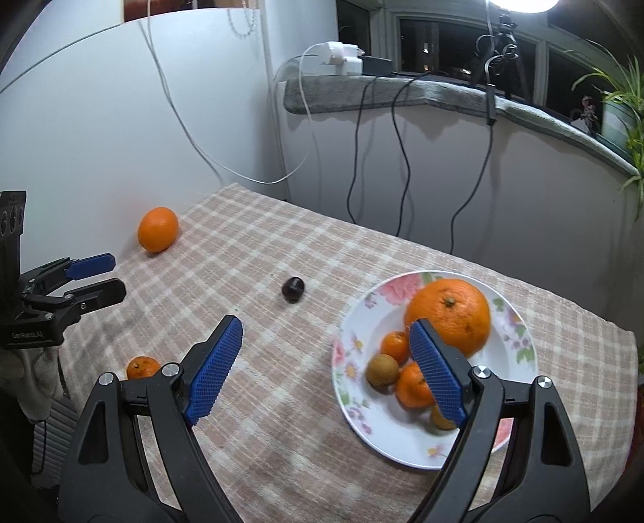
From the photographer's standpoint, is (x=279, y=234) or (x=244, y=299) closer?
(x=244, y=299)

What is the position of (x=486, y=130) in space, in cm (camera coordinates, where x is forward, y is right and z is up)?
(29.5, 25.8, 19.8)

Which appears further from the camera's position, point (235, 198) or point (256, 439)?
point (235, 198)

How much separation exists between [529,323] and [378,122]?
400 mm

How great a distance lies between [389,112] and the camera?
375 millimetres

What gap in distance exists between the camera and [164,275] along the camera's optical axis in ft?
0.958

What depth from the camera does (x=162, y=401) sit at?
0.053 meters

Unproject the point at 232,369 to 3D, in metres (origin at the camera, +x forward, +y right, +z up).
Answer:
(0.195, -0.083, -0.104)

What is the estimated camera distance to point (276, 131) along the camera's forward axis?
536 mm

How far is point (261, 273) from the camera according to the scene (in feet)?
0.930

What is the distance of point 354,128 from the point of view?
435 millimetres

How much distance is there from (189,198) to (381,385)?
44.6cm

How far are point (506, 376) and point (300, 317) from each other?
0.662 feet

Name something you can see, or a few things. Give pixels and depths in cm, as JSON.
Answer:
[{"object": "plate", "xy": [403, 447], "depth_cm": 11.9}]

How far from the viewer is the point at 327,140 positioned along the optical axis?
1.598 feet

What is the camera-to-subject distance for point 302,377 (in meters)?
0.191

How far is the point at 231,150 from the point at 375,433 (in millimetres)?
521

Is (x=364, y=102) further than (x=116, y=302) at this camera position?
Yes
